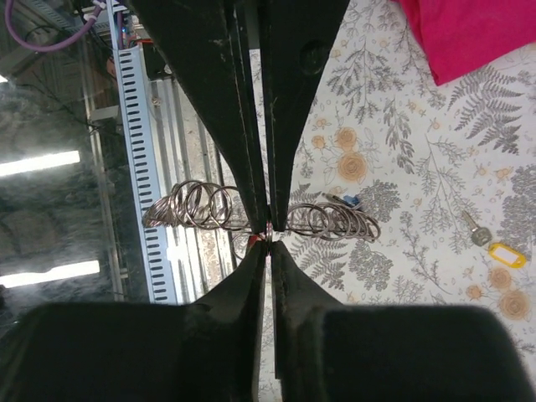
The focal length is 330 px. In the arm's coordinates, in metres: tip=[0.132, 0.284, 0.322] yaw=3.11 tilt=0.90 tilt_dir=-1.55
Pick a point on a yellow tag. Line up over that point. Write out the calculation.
Yellow tag: at (499, 251)
Spot straight below the gripper: (288, 224)
Gap right in the image ≈ 0.283 m
Gap up in the image ≈ -0.038 m
Image right, in the arm's axes = (cos(yaw), sin(yaw)) = (cos(3.11), sin(3.11)) = (-1.000, 0.032)
Image up, in the arm's axes = (-sin(yaw), cos(yaw)) = (-0.032, -1.000)
Move = gap right × image right + gap up × image up = 0.283 × (-1.000, 0.032) + (-0.038) × (-0.032, -1.000) = (-0.282, 0.047) m
Goal = tip + move = (0.132, 0.284) + (-0.282, 0.047) = (-0.150, 0.331) m
Length of the move = √((-0.282)² + 0.047²) = 0.286 m
Already lined up (within 0.02 m)? 0.286 ≥ 0.02, so no
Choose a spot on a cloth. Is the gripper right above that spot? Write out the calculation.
Cloth: at (462, 33)
Spot straight below the gripper: (288, 224)
Gap right in the image ≈ 0.228 m
Gap up in the image ≈ 0.246 m
Image right, in the arm's axes = (cos(yaw), sin(yaw)) = (cos(3.11), sin(3.11)) = (-1.000, 0.032)
Image up, in the arm's axes = (-sin(yaw), cos(yaw)) = (-0.032, -1.000)
Move = gap right × image right + gap up × image up = 0.228 × (-1.000, 0.032) + 0.246 × (-0.032, -1.000) = (-0.236, -0.239) m
Goal = tip + move = (0.132, 0.284) + (-0.236, -0.239) = (-0.104, 0.045) m
Length of the move = √((-0.236)² + (-0.239)²) = 0.336 m
Lined up (within 0.02 m)? 0.336 ≥ 0.02, so no
